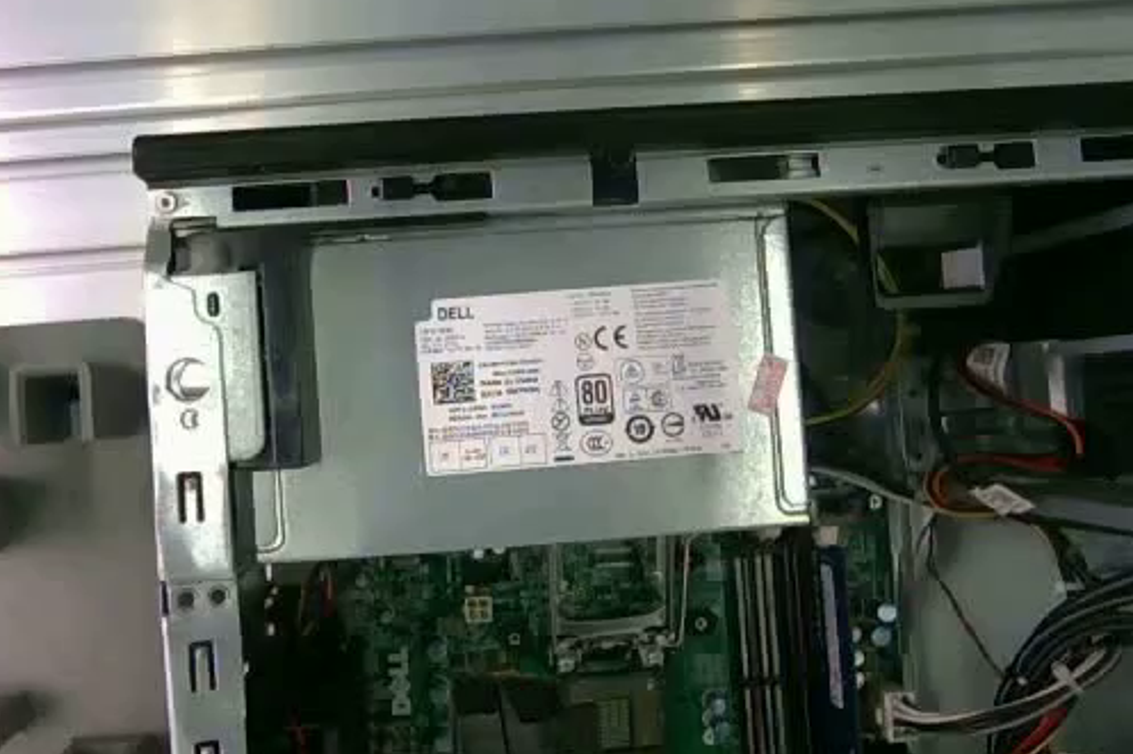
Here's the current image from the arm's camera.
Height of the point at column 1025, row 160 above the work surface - 163mm
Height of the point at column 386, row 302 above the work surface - 155mm
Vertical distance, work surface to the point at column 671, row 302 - 155mm
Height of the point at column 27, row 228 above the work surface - 0mm
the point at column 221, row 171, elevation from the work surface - 168mm
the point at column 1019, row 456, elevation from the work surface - 71mm
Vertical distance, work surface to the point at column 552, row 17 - 0mm
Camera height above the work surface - 373mm
